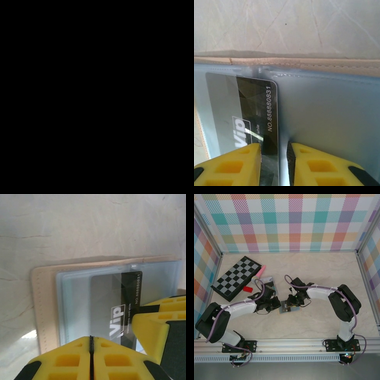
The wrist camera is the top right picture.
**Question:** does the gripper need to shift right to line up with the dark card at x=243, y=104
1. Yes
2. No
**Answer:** 2.

